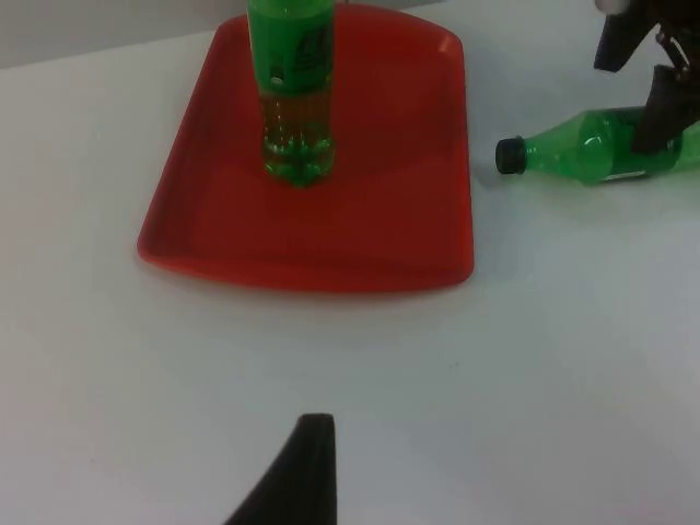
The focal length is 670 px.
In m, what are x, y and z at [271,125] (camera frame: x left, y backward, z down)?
(0.065, -0.529, -0.118)

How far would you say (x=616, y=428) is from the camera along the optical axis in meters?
0.434

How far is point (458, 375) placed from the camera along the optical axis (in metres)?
0.456

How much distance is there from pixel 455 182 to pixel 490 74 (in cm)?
17.9

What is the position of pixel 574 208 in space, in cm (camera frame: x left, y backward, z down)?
(-18.5, -56.6, -5.6)

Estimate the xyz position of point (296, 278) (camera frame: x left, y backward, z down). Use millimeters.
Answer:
(41, -474, 2)

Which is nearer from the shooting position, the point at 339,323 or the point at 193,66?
the point at 339,323

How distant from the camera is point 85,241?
0.524 metres

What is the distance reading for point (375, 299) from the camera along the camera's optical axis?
496mm

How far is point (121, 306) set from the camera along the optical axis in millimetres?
484

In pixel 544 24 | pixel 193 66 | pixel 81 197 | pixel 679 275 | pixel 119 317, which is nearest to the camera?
pixel 119 317

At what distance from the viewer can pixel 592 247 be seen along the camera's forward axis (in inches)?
21.11

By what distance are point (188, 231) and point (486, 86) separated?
33.8cm

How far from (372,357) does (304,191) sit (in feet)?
0.559

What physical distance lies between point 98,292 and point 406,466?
0.254 m

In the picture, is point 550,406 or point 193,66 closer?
point 550,406

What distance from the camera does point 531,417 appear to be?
0.437 metres

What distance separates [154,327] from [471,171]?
11.81 inches

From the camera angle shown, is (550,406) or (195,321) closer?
(550,406)

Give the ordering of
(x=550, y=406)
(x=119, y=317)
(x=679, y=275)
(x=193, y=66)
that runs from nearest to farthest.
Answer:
(x=550, y=406)
(x=119, y=317)
(x=679, y=275)
(x=193, y=66)

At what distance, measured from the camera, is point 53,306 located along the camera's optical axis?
482mm

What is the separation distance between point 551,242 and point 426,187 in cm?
11.3

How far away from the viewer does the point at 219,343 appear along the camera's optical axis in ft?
1.529
